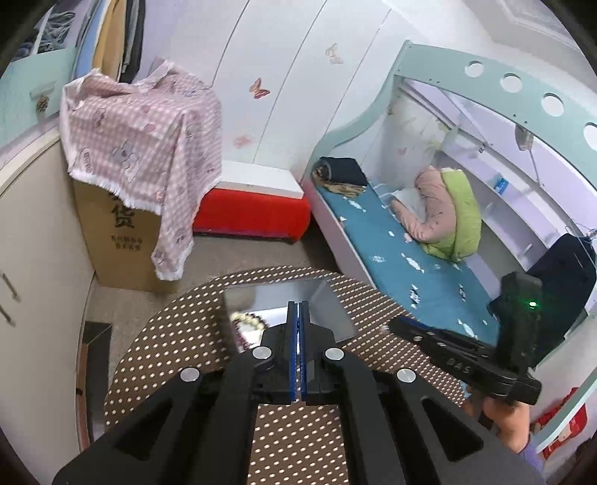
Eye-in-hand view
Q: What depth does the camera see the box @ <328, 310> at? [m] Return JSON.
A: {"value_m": 0.30}
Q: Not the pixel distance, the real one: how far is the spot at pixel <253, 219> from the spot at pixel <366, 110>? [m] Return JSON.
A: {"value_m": 1.09}
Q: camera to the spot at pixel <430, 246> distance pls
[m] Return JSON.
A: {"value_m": 1.38}
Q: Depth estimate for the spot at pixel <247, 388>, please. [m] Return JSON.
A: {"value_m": 0.06}
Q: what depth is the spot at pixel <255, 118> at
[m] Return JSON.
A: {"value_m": 1.24}
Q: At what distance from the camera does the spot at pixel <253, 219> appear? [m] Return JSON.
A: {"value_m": 1.33}
